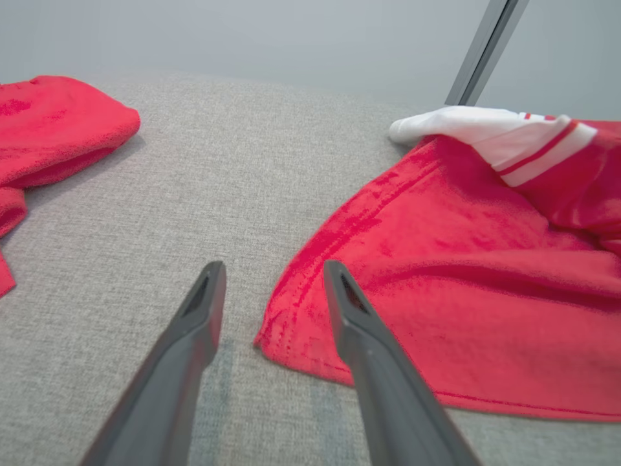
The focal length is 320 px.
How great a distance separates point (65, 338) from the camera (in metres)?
0.121

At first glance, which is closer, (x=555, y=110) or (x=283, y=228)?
(x=283, y=228)

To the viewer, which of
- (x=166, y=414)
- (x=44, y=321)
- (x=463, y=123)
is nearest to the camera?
(x=166, y=414)

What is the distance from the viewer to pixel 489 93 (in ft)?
2.089

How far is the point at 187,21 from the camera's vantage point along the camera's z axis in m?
0.518

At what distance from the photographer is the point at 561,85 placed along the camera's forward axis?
61.5 cm

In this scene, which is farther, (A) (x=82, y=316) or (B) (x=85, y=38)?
(B) (x=85, y=38)

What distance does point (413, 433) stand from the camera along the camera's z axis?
0.194ft

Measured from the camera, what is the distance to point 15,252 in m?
0.141

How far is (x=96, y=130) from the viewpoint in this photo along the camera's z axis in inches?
7.06

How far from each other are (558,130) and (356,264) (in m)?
0.124

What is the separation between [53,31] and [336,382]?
29.97 inches

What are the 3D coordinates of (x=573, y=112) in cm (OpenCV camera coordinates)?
(51.7, -23.6, 64.7)

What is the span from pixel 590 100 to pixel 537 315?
713 millimetres

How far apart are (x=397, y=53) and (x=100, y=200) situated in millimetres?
568

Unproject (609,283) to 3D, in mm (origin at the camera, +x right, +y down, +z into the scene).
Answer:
(141, 24, 158)

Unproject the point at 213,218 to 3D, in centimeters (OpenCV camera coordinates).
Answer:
(-5.4, -0.8, 17.4)

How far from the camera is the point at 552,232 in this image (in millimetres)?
195

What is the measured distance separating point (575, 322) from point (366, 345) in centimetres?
13.1

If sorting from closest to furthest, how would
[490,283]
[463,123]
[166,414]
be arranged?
[166,414] → [490,283] → [463,123]

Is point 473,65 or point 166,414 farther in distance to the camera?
point 473,65

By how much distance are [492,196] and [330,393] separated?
0.505 ft

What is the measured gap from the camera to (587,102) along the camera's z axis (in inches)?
25.03
